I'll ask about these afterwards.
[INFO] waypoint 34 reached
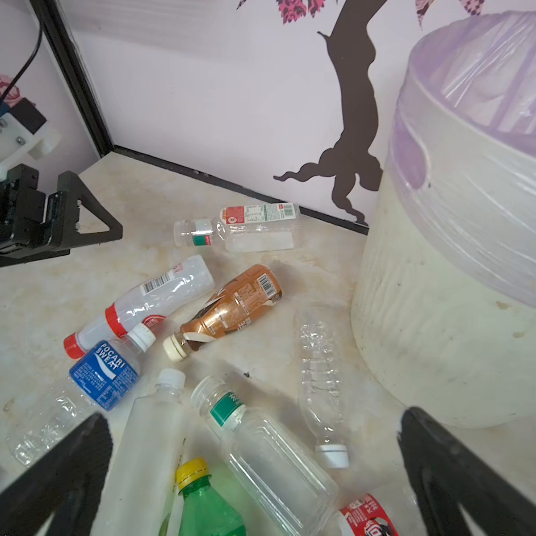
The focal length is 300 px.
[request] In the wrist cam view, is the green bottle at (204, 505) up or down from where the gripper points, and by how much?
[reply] down by 21.8 cm
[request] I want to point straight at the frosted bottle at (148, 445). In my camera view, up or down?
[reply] down
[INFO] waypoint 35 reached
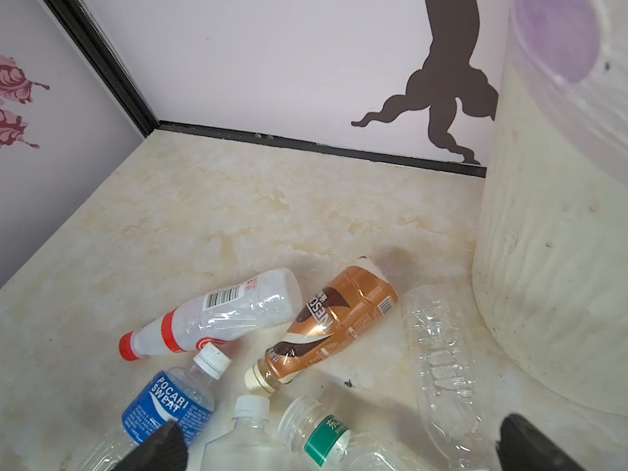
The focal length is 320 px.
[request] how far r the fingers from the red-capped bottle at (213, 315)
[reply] 26.6 cm
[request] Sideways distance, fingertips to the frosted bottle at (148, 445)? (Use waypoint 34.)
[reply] left by 10.2 cm
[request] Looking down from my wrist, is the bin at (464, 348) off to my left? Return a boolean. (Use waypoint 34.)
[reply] false
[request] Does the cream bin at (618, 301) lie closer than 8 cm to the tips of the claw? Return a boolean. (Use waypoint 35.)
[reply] false
